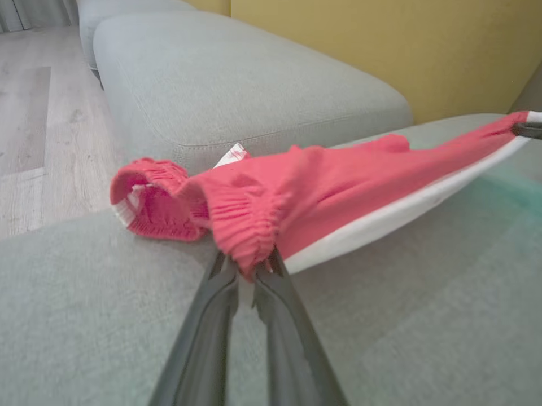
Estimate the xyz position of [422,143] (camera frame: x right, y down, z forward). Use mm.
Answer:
(191, -75, 370)

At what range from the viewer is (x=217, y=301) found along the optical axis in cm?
7.1

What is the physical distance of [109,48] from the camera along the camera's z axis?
766 millimetres

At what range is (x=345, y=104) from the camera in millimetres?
527

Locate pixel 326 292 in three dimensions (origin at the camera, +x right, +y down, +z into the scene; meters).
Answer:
(0.034, 0.056, 0.173)

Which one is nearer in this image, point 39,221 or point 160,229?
point 160,229

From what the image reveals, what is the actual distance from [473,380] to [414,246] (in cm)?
9.0

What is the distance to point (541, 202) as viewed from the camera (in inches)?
10.84

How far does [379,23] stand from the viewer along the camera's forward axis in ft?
2.27

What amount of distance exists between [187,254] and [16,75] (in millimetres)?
2030

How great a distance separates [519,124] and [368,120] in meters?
0.30

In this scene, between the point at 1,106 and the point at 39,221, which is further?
the point at 1,106

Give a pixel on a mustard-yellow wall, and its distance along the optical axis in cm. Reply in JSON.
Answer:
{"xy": [391, 45], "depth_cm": 67.8}

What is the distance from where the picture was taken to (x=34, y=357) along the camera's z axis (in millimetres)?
125

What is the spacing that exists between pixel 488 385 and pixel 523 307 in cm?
6.8

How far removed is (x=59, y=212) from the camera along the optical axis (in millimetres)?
700

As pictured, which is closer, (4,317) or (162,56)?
(4,317)

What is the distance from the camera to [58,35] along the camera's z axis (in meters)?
2.18
